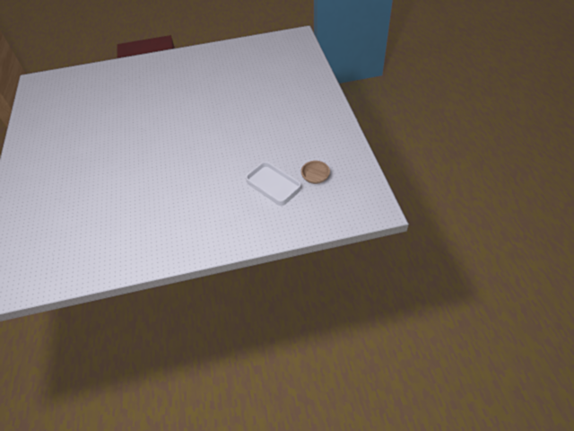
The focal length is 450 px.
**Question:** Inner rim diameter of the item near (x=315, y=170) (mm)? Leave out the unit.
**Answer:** 62

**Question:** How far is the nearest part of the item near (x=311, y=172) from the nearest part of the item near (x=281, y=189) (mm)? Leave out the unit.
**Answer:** 17

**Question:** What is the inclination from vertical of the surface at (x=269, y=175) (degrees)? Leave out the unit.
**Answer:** 89

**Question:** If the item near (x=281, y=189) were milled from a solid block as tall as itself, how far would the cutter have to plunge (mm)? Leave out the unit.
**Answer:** 16

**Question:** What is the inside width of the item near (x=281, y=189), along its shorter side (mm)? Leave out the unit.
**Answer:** 70

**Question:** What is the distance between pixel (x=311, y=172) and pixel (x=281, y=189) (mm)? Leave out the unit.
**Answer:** 91

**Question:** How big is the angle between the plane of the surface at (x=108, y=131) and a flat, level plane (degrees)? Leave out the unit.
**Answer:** 0

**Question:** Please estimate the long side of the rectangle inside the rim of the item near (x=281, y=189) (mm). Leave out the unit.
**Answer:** 119

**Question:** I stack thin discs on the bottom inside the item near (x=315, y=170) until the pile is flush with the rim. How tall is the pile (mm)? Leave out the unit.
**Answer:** 17

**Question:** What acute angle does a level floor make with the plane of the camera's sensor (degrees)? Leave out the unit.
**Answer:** 38

